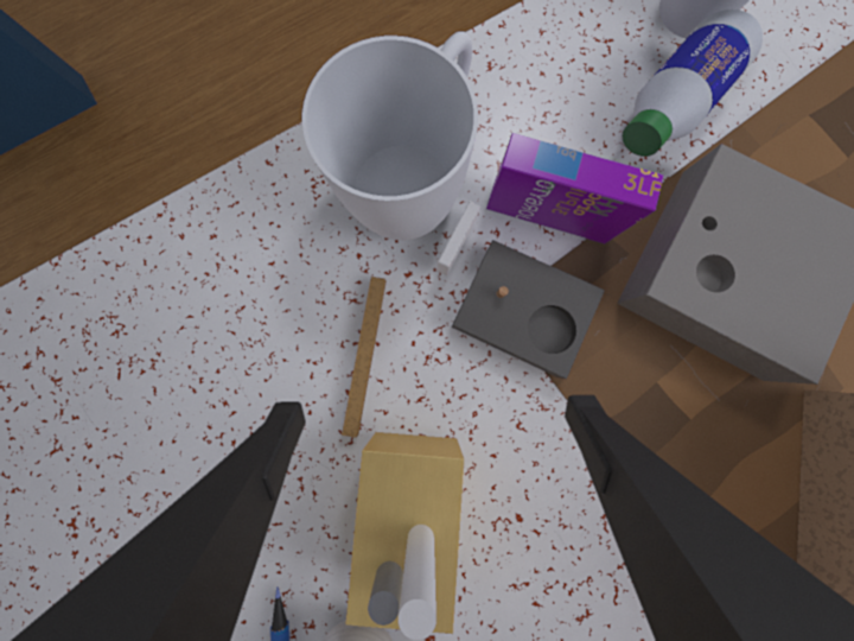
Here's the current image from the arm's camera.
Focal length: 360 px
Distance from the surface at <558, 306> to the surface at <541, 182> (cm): 8.8 centimetres
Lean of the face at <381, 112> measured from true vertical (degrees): 6 degrees
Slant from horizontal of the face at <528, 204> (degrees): 90 degrees
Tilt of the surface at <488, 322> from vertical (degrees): 90 degrees
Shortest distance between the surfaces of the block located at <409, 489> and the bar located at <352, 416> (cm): 1.2 centimetres
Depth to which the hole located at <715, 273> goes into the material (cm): 1.2 centimetres
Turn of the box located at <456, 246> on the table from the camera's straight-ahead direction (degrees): 30 degrees
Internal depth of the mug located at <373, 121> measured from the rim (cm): 8.8 centimetres
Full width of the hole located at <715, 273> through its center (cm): 2.6 centimetres
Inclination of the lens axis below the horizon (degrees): 84 degrees
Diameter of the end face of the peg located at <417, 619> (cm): 1.5 centimetres
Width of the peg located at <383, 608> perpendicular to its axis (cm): 1.6 centimetres
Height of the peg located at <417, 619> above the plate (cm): 6.5 centimetres
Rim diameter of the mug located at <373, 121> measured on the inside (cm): 9.3 centimetres
